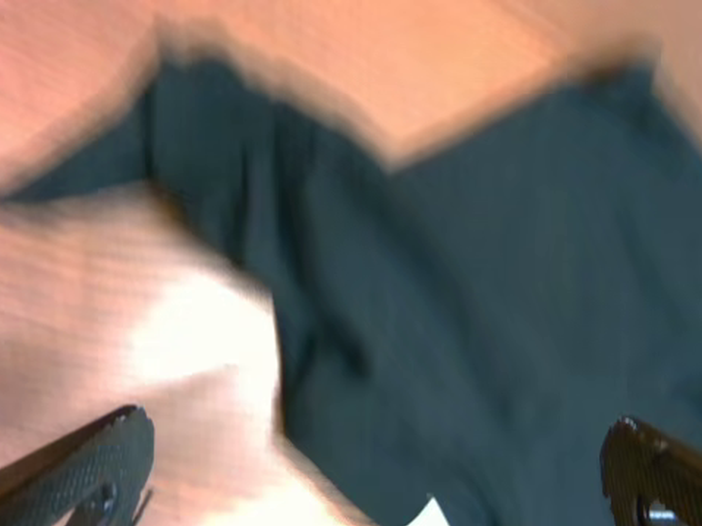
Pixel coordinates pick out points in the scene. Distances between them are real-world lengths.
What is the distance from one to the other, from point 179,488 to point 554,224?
0.298m

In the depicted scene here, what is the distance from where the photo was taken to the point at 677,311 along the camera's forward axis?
15.56 inches

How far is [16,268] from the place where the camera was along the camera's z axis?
212 millimetres

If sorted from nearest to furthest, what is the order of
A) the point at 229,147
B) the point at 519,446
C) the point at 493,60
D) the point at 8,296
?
the point at 8,296 → the point at 229,147 → the point at 519,446 → the point at 493,60

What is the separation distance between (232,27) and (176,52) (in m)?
0.036

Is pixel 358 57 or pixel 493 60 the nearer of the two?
pixel 358 57

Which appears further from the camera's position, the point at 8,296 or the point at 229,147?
the point at 229,147

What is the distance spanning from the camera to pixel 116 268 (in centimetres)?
22.8

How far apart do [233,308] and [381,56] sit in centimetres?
18.9

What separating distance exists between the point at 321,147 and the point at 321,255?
0.065 m

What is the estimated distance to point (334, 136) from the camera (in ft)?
0.942

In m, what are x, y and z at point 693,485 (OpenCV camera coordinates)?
(0.050, 0.032, 0.065)

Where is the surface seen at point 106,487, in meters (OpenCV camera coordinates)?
(-0.042, 0.038, 0.083)

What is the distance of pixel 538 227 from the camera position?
1.128 feet

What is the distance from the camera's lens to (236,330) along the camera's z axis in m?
0.245

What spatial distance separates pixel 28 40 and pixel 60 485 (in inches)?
9.23

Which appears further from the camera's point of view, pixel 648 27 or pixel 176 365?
pixel 648 27

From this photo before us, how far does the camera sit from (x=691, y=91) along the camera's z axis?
38.2 centimetres

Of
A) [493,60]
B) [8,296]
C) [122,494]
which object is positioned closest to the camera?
[122,494]

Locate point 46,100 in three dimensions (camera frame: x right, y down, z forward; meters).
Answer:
(-0.141, -0.075, 0.228)

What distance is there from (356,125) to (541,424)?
0.231 m

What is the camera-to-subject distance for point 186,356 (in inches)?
9.20

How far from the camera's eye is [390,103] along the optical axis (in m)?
0.308
